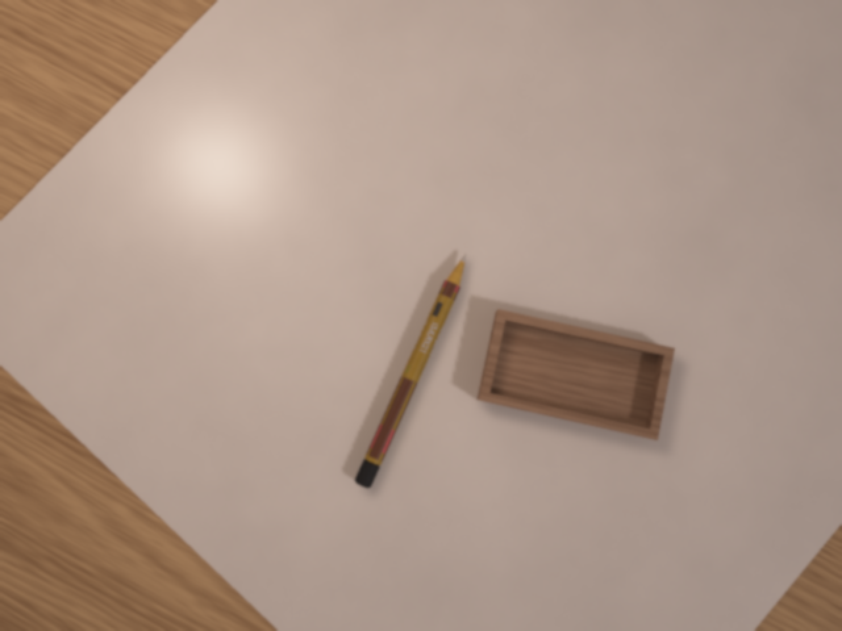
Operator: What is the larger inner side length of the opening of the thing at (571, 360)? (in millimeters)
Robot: 78 mm.
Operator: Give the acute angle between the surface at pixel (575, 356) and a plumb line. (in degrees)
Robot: 90 degrees.
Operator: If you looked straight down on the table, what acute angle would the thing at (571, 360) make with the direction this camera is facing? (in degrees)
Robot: 77 degrees.
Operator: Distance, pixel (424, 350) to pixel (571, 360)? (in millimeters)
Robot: 73 mm.
